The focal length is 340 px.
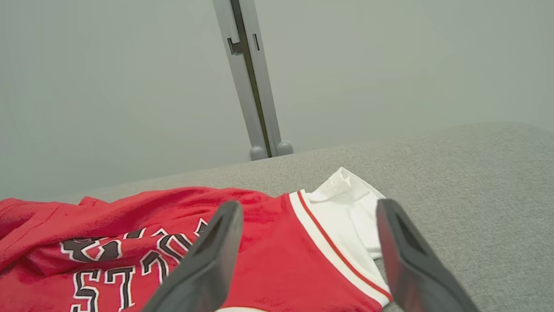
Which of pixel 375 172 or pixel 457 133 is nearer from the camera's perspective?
pixel 375 172

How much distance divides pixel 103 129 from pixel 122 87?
0.12 m

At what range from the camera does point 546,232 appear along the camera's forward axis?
0.26 metres

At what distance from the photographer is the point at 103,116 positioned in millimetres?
852

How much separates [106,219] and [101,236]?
0.055 feet

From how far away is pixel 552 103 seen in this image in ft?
2.61

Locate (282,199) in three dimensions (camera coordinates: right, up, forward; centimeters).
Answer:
(0.6, -4.5, 33.9)

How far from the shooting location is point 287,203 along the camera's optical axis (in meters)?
0.33

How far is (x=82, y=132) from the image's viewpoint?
0.87 meters

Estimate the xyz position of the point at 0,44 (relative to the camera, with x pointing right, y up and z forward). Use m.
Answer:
(-0.612, 0.247, 0.786)

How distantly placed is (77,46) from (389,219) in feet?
2.88

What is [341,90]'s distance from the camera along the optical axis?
814mm

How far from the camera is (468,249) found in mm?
260

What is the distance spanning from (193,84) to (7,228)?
1.736ft

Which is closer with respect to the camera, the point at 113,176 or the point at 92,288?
the point at 92,288

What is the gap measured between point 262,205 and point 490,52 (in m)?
0.72

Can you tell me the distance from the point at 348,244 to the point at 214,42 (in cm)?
63.7

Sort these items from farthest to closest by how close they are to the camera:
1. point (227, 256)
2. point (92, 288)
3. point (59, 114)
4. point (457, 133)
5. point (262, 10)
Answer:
point (59, 114)
point (262, 10)
point (457, 133)
point (92, 288)
point (227, 256)

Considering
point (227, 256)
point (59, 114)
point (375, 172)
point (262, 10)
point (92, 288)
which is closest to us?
point (227, 256)

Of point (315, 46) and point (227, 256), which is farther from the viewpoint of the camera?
point (315, 46)

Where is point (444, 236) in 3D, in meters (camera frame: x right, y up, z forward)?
(0.144, -0.069, 0.278)

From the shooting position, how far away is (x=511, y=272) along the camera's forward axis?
234mm

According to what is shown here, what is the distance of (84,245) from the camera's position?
12.07 inches
